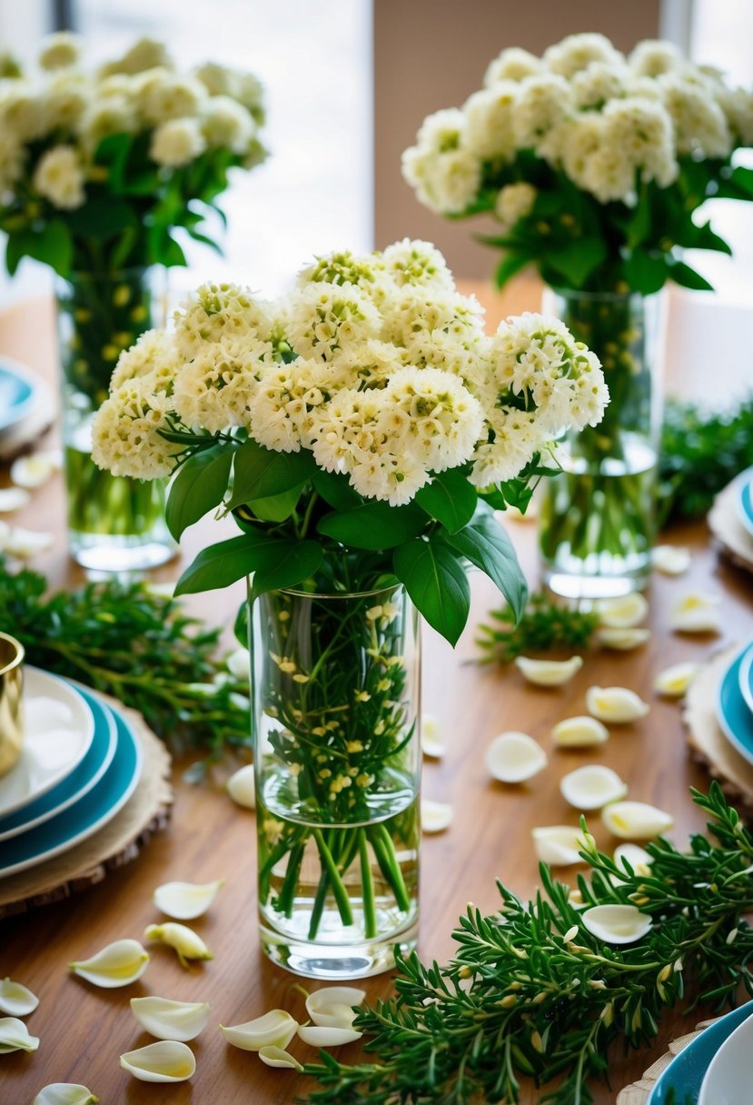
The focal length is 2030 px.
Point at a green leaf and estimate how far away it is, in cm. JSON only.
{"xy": [492, 556], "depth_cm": 122.6}
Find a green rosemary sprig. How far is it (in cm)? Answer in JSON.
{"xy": [534, 630], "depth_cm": 177.5}
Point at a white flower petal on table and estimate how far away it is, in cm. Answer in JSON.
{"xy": [113, 965], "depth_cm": 133.9}
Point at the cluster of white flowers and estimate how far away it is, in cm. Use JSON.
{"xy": [353, 377], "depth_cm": 117.5}
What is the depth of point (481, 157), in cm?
175.5
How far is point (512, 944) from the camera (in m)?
1.250
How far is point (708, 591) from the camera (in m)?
1.877
